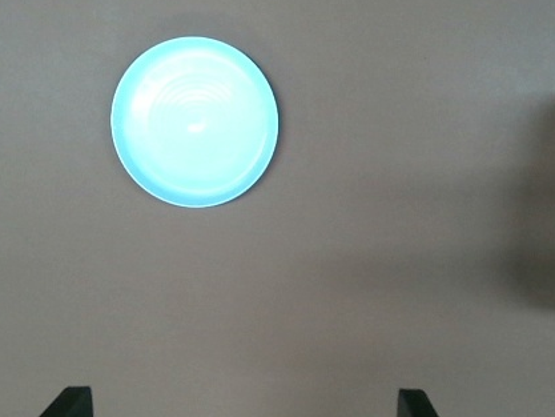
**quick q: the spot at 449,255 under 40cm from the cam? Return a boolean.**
false

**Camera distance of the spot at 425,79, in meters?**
I'd estimate 0.57m.

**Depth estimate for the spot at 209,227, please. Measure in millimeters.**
It's 603mm away.

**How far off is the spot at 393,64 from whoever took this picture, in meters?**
Approximately 0.57m.

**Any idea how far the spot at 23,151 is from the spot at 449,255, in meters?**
They're about 0.51m apart.

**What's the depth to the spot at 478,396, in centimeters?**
Looks like 63cm.

